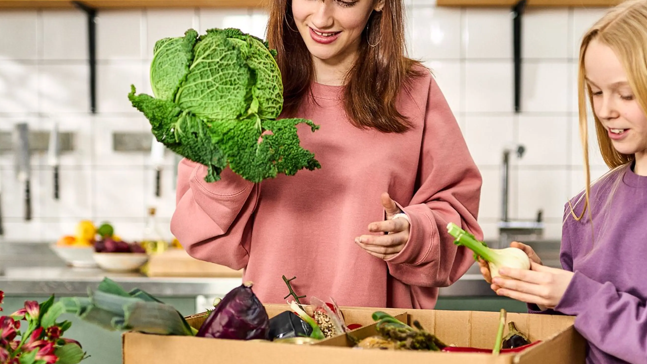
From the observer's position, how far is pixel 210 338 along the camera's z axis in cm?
71

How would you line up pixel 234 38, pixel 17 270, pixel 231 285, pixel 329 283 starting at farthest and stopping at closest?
pixel 17 270, pixel 231 285, pixel 329 283, pixel 234 38

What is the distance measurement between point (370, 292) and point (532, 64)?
1.69 m

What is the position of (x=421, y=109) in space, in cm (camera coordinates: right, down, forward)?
(15, -11, 119)

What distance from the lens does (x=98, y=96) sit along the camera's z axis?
269 centimetres

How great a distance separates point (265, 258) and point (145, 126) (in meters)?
1.63

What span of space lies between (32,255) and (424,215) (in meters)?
1.96

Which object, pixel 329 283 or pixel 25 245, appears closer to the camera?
pixel 329 283

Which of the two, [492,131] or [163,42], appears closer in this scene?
[163,42]

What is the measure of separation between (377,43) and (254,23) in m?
1.56

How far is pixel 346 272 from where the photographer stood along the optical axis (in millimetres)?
1144

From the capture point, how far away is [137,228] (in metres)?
2.68

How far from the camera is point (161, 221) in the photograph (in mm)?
2680

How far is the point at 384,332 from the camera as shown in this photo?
77 centimetres

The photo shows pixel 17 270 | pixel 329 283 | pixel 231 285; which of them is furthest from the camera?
pixel 17 270

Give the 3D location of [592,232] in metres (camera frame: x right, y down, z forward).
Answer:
(0.37, 0.07, 1.04)

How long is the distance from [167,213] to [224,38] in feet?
6.06

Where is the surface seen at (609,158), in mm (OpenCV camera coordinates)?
(419, -34, 1095)

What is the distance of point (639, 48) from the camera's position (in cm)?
91

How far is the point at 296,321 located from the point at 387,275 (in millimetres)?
364

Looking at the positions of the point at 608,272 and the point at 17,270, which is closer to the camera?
the point at 608,272

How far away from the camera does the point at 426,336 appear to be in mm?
773

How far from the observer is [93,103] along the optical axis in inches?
105
